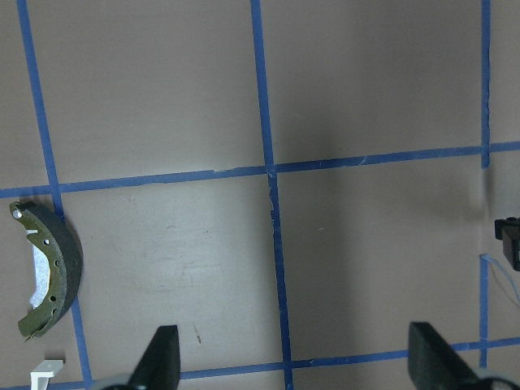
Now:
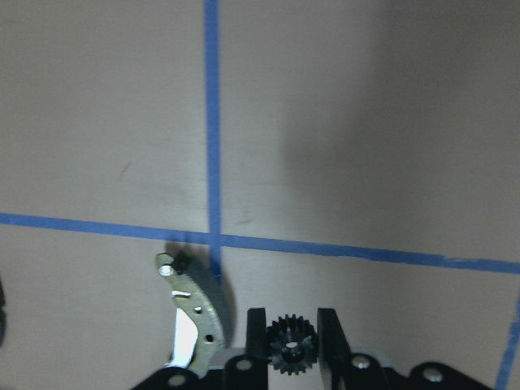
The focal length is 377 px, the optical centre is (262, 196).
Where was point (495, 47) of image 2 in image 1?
[201, 32]
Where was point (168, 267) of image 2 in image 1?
[18, 211]
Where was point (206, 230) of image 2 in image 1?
[48, 183]
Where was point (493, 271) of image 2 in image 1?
[246, 176]
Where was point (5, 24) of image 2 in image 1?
out of view
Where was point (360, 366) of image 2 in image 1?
on the gripper
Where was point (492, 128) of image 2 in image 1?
[215, 81]
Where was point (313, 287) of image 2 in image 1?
[131, 211]
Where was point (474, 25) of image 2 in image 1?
[186, 21]
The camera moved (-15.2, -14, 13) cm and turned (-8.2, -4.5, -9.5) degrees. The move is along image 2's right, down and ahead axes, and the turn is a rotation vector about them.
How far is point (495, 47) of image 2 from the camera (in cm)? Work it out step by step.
Same point in image 1: (201, 32)
Lens distortion: small
With the camera's turn undone = (201, 32) rotated by (8.2, 4.5, 9.5) degrees = (262, -41)
Parallax in x = 262 - 495 = -233 px
Pixels from centre = 262 - 262 = 0 px
Depth = (focal length · move right - pixels from centre · move ahead) / parallax = (377 · (-15.2) - 0 · 13) / (-233) = (-5730.4 - 0) / (-233) = -5730.4 / (-233) = 24.6 cm
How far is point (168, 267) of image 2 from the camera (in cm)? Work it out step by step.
Same point in image 1: (18, 211)
Lens distortion: small
With the camera's turn undone = (18, 211) rotated by (8.2, 4.5, 9.5) degrees = (61, 121)
Parallax in y = 121 - 267 = -146 px
Pixels from centre = 121 - 196 = -75 px
Depth = (focal length · move down - pixels from centre · move ahead) / parallax = (377 · (-14) - (-75) · 13) / (-146) = (-5278 - (-975)) / (-146) = -4303 / (-146) = 29.5 cm
